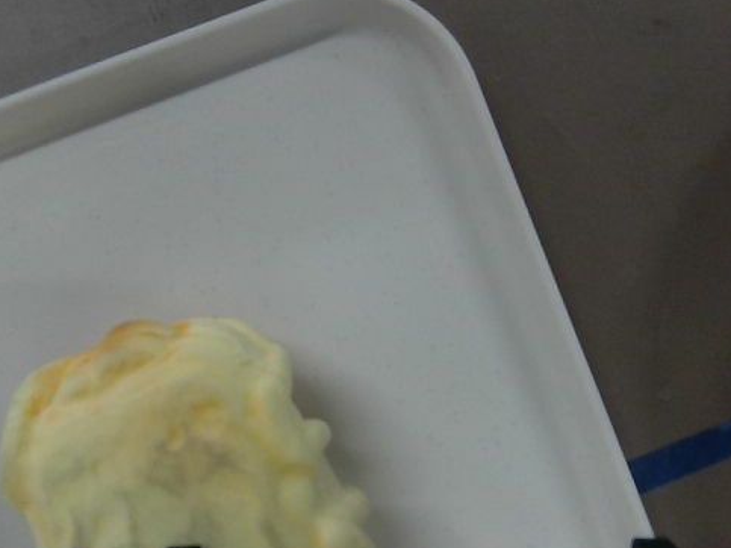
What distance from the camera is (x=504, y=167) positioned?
0.180 metres

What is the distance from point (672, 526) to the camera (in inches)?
7.39

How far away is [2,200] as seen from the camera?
17.5 centimetres

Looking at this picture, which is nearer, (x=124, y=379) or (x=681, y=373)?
(x=124, y=379)

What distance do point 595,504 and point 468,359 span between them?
5.1cm

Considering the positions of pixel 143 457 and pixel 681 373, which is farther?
pixel 681 373

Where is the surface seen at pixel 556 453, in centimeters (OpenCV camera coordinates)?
(5.0, 4.7, 18.4)

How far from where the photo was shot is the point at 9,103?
17.2 cm

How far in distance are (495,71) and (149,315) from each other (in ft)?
0.361

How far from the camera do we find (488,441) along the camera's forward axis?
18.3 centimetres

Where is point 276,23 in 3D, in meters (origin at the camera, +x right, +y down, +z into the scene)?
(-0.023, -0.063, 0.180)

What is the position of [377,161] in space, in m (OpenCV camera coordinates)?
(0.003, -0.029, 0.183)

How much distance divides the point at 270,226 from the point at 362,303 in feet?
0.101

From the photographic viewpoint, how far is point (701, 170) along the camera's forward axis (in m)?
0.192

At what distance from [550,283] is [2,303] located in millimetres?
138

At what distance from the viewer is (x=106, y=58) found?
0.594 ft

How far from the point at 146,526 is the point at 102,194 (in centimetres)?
8.4

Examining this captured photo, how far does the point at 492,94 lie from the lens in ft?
0.618

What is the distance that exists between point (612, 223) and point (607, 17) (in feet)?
0.181

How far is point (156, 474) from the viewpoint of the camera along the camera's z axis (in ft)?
0.452
